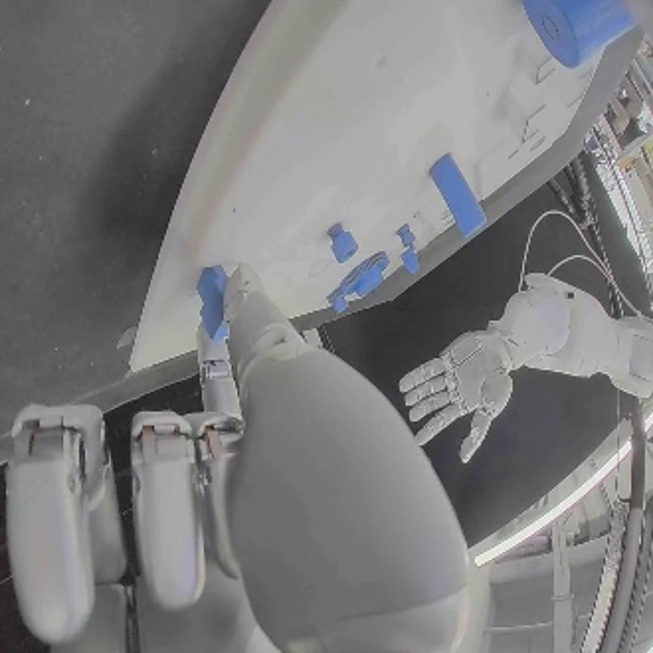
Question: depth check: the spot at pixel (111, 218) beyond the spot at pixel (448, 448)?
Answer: no

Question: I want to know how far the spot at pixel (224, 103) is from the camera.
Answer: 7.0 centimetres

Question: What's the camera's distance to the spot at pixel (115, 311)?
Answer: 11.4 centimetres

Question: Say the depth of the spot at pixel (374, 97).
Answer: 7.8 centimetres

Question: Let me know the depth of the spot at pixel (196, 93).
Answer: 6.6 centimetres

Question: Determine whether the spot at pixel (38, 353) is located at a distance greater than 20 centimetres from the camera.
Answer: no

